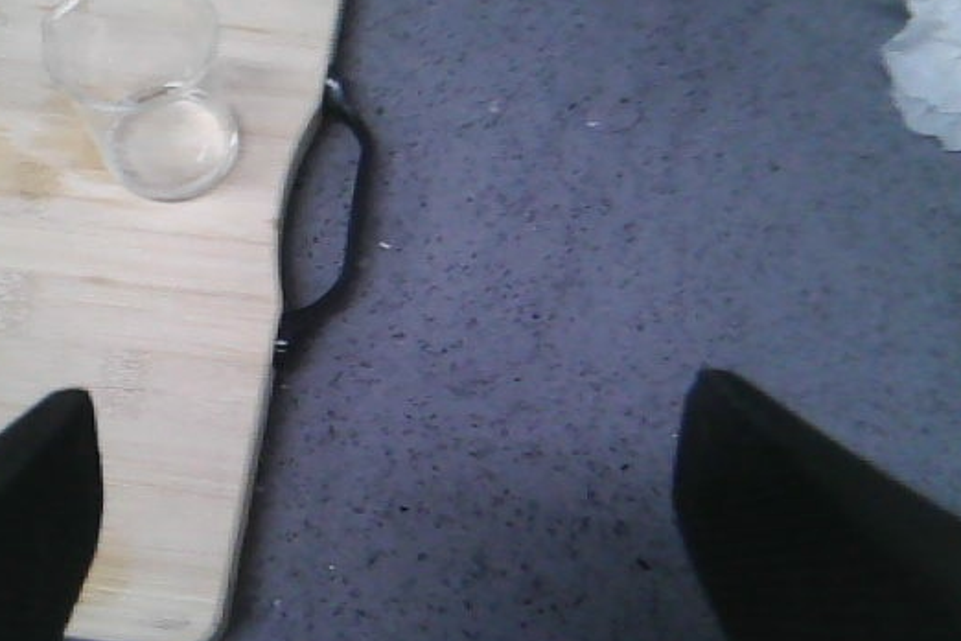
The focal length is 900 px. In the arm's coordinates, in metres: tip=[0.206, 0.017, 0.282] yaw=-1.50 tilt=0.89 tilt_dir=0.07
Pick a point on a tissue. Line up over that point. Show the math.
Tissue: pixel (930, 58)
Going straight down, the gripper lands at: (403, 606)
Offset right in the image ≈ 0.203 m
Offset up in the image ≈ 0.181 m
Image right, in the arm's axes = (cos(yaw), sin(yaw)) = (cos(-1.50), sin(-1.50)) = (0.071, -0.997)
Image up, in the arm's axes = (-sin(yaw), cos(yaw)) = (0.997, 0.071)
Move = offset right × image right + offset up × image up = 0.203 × (0.071, -0.997) + 0.181 × (0.997, 0.071) = (0.195, -0.190) m
New position = tip + move = (0.206, 0.017) + (0.195, -0.190) = (0.401, -0.173) m
Distance to move = √(0.195² + (-0.190)²) = 0.272 m
Lined up before moving (within 0.02 m)? 0.272 ≥ 0.02, so no
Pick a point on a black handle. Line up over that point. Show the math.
Black handle: pixel (301, 319)
Going straight down, the gripper lands at: (403, 606)
Offset right in the image ≈ -0.030 m
Offset up in the image ≈ 0.082 m
Image right, in the arm's axes = (cos(yaw), sin(yaw)) = (cos(-1.50), sin(-1.50)) = (0.071, -0.997)
Image up, in the arm's axes = (-sin(yaw), cos(yaw)) = (0.997, 0.071)
Move = offset right × image right + offset up × image up = -0.030 × (0.071, -0.997) + 0.082 × (0.997, 0.071) = (0.080, 0.036) m
New position = tip + move = (0.206, 0.017) + (0.080, 0.036) = (0.286, 0.053) m
Distance to move = √(0.080² + 0.036²) = 0.088 m
Lined up before moving (within 0.02 m)? 0.088 ≥ 0.02, so no
